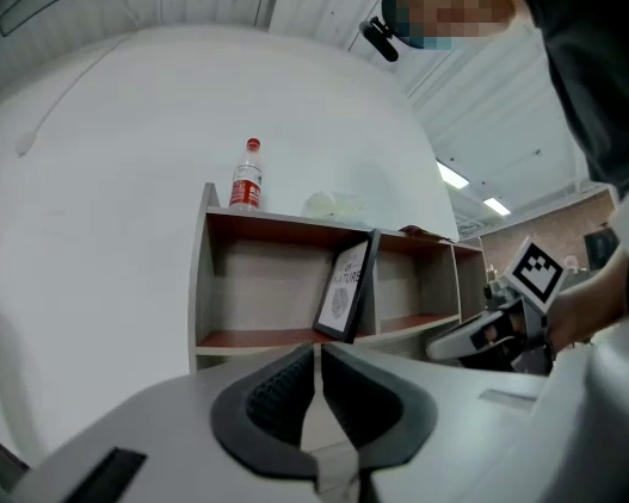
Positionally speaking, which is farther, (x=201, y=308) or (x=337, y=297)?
(x=337, y=297)

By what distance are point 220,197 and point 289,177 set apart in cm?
19.3

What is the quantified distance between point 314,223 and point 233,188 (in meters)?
0.186

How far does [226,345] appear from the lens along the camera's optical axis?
0.239m

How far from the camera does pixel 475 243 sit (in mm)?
573

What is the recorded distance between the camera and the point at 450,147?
5.644 ft

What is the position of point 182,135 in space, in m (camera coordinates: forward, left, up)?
(0.394, 0.377, 0.336)

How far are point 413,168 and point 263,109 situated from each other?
668mm

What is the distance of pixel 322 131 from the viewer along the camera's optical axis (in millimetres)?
575

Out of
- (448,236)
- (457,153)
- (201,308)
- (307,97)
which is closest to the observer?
(201,308)

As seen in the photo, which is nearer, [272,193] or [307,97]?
[272,193]

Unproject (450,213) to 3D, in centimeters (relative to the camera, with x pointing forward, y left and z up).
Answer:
(75.7, -66.6, 18.7)

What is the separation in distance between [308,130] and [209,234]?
1.618 ft

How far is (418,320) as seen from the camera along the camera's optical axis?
0.423m

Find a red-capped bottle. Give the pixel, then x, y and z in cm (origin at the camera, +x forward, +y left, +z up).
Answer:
[244,178], at (34.2, 14.4, 15.2)

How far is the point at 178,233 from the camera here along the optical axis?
34.4 centimetres

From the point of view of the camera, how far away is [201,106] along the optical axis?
1.430 ft

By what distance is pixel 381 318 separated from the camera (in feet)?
1.551
